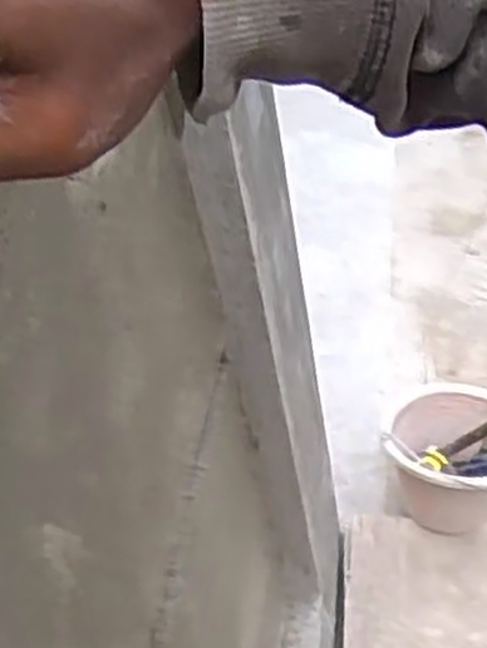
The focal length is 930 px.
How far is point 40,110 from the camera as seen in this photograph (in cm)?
25.8

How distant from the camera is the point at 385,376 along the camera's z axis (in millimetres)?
1723

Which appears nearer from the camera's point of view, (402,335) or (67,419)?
(67,419)

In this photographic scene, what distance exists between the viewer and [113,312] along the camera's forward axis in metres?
0.668

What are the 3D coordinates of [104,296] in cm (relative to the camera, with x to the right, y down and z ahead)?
(-9.3, -1.6, 65.2)

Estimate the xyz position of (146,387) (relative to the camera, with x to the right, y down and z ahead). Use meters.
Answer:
(-0.073, 0.051, 0.724)

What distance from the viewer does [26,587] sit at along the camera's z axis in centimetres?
49.7

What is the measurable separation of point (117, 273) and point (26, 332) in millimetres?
167

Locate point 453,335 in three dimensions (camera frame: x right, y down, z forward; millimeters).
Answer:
(411, 24, 1791)

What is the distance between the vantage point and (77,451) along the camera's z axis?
579mm

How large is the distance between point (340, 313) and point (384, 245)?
0.177 metres

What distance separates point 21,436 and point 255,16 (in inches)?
11.73

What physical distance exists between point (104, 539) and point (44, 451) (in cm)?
10.8

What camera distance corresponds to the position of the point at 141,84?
27.3cm

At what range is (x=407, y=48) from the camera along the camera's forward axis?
303 mm

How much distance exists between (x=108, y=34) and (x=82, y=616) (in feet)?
1.288

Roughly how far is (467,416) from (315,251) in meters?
0.580

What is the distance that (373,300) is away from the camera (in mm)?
1857

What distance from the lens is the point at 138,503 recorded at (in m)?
0.684
